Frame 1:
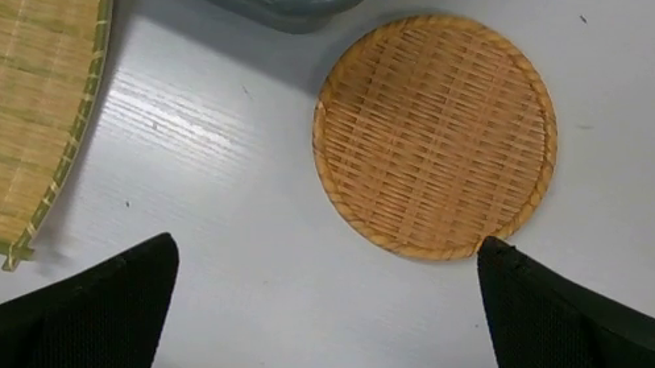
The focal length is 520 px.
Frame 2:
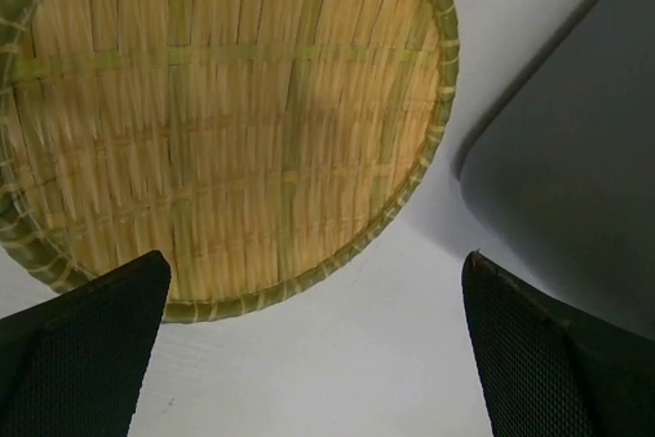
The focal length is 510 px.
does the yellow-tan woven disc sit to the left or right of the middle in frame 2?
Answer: Left
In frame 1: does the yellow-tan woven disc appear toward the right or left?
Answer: Right
